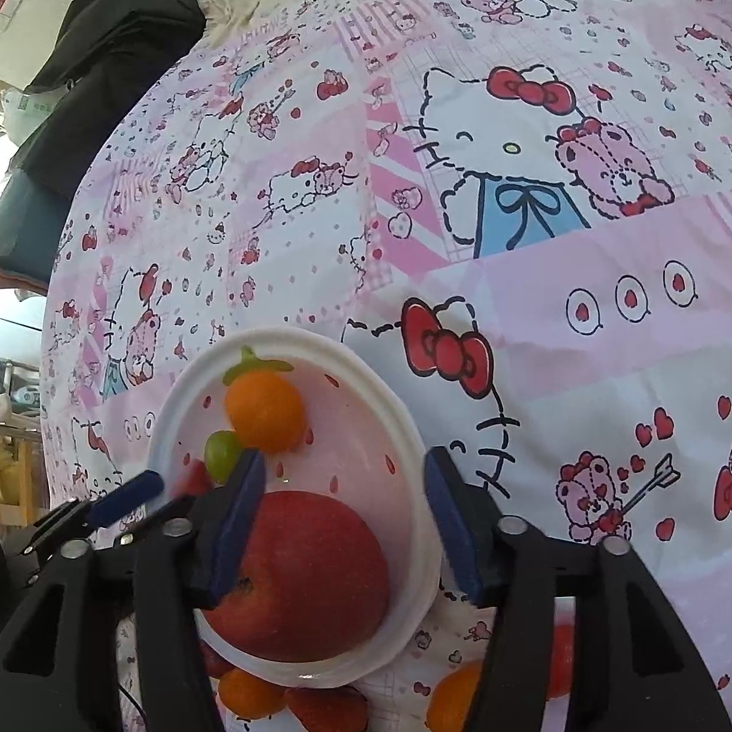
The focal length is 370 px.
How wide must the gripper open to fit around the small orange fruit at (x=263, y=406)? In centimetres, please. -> Probably around 3.7 centimetres.
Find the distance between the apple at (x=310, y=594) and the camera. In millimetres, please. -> Somewhere near 112 millimetres.
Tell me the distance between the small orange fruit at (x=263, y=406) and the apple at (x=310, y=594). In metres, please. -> Roughly 0.090 metres in a straight line.
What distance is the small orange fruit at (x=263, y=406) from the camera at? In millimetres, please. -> It's 172 millimetres away.
